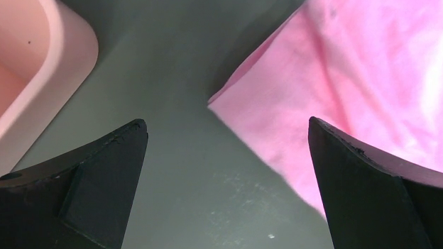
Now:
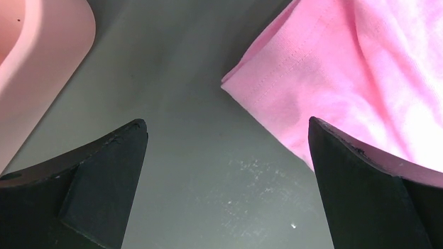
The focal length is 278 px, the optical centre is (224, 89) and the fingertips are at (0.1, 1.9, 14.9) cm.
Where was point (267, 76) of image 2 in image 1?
[249, 98]
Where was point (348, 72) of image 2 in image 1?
[318, 97]
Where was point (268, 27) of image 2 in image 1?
[250, 56]
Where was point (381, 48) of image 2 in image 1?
[346, 78]
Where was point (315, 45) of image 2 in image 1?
[290, 73]
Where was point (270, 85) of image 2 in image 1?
[251, 106]
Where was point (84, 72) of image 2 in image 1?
[86, 88]
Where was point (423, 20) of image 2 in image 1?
[385, 53]
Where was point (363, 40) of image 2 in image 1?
[331, 70]
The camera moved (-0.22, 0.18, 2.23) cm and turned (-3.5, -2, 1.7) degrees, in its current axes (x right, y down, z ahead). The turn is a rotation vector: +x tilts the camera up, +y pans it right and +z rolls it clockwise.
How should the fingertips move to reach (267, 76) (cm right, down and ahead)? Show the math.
In image 1: (249, 98)
Lens distortion: small
Without the rotation = (249, 98) rotated by (3.5, 2, -1.7) degrees = (259, 80)
Parallax in x = 259 - 267 = -8 px, too small to triangulate
Depth by eye ≈ 15.9 cm
Right of the camera = (x - centre x) · depth / focal length = (267 - 224) · 15.9 / 278 = 2.5 cm
Down from the camera = (y - centre y) · depth / focal length = (76 - 89) · 15.9 / 278 = -0.7 cm
Offset = (right, down, depth) - fingertips = (2.5, -0.7, 15.9) - (0.1, 1.9, 14.9) = (2.4, -2.6, 1.0) cm
Between the fingers? no
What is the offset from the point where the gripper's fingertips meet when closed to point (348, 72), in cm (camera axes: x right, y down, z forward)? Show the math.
In image 1: (318, 97)
Lens distortion: small
Without the rotation = (318, 97) rotated by (3.5, 2, -1.7) degrees = (329, 77)
Parallax in x = 329 - 348 = -19 px
Pixels from centre = 329 - 224 = 105 px
Depth = (focal length · move right - pixels from centre · move ahead) / parallax = (278 · (-0.22) - 105 · 2.23) / (-19) = (-61.16 - 234.15) / (-19) = -295.31 / (-19) = 15.5 cm
Right of the camera = (x - centre x) · depth / focal length = (348 - 224) · 15.5 / 278 = 6.9 cm
Down from the camera = (y - centre y) · depth / focal length = (72 - 89) · 15.5 / 278 = -0.9 cm
Offset = (right, down, depth) - fingertips = (6.9, -0.9, 15.5) - (0.1, 1.9, 14.9) = (6.8, -2.8, 0.6) cm
Between the fingers? no
